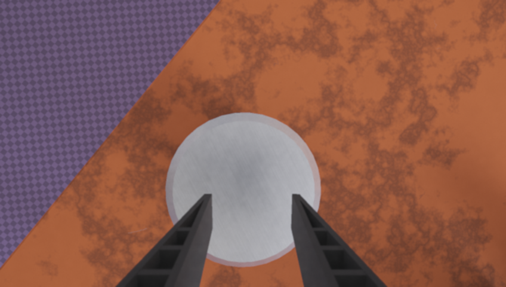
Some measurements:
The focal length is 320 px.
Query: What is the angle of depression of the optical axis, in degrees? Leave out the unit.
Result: 86
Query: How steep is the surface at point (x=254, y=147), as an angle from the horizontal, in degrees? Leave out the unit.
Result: 0
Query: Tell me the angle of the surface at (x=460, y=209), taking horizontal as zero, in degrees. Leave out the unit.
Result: 0
